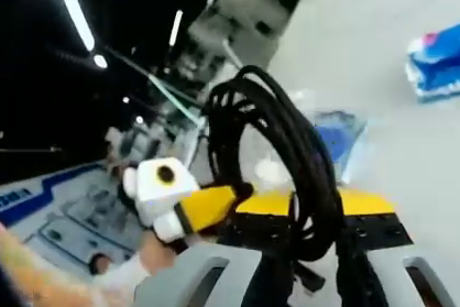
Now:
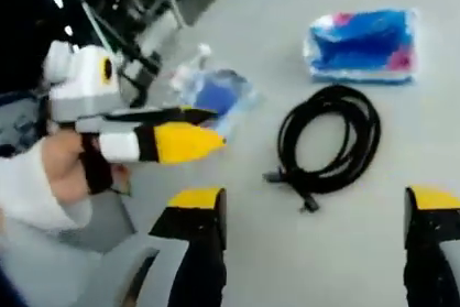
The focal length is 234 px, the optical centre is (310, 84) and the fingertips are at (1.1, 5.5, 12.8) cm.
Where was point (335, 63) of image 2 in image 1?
[438, 81]
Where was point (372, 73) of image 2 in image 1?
out of view
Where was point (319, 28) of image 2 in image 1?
[415, 52]
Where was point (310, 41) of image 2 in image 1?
[411, 66]
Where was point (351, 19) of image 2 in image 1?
[436, 37]
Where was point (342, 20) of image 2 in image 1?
[429, 40]
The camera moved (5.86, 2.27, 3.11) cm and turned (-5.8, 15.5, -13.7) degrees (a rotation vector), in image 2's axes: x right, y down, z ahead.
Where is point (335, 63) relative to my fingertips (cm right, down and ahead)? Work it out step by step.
In image 1: (438, 81)
Lens distortion: too large to triangulate
Depth ≈ 27.4 cm
Right of the camera = (x - centre x) × depth / focal length = (335 - 310) × 27.4 / 234 = 2.9 cm
Down from the camera = (y - centre y) × depth / focal length = (63 - 84) × 27.4 / 234 = -2.5 cm
Offset = (right, down, depth) - fingertips = (2.9, -2.5, 27.4) - (1.1, 5.5, 12.8) = (1.8, -8.0, 14.6) cm
Between the fingers? no
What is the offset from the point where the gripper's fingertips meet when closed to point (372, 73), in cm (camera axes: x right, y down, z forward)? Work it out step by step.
In image 1: out of view, so can't triangulate
Depth ≈ 24.1 cm
Right of the camera ≈ 6.6 cm
Down from the camera ≈ -1.2 cm
Offset = (right, down, depth) - fingertips = (6.6, -1.2, 24.1) - (1.1, 5.5, 12.8) = (5.5, -6.7, 11.3) cm
Between the fingers? no
